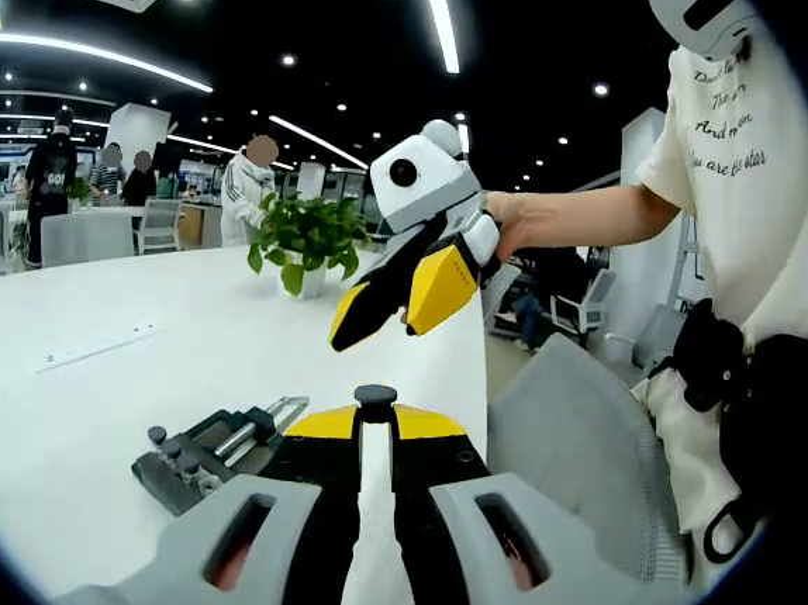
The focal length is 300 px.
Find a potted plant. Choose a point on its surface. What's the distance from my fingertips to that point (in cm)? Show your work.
Where the fingertips would meet: at (378, 417), depth ≈ 11.6 cm
Potted plant: at (307, 237), depth ≈ 76.2 cm
Forward = object depth − fingertip depth = 76.2 − 11.6 = 64.6 cm
Right of the fingertips ≈ -16.8 cm
Down from the fingertips ≈ -16.7 cm
Total distance = √(forward² + right² + down²) = √(64.6² + (-16.8)² + (-16.7)²) = 68.8 cm
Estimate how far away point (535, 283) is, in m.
2.630
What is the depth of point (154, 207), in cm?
241.5
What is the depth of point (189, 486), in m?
0.156
